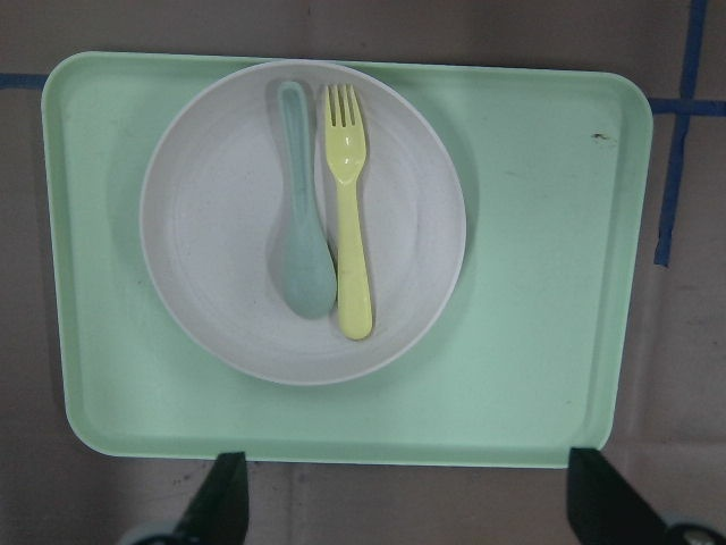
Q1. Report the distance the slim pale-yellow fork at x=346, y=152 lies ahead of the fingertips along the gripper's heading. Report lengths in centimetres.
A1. Around 17.6 cm forward.

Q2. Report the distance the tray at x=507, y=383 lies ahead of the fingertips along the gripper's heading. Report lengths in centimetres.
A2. Around 20.5 cm forward.

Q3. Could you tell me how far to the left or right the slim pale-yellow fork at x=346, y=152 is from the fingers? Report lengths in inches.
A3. From here, 1.0 in left.

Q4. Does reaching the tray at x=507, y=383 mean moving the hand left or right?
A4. It's right for the tray at x=507, y=383.

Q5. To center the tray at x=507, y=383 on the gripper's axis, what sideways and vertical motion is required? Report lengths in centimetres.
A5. You'd move 8.6 cm right and 4.0 cm down.

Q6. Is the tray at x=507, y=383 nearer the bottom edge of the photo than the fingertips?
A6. No.

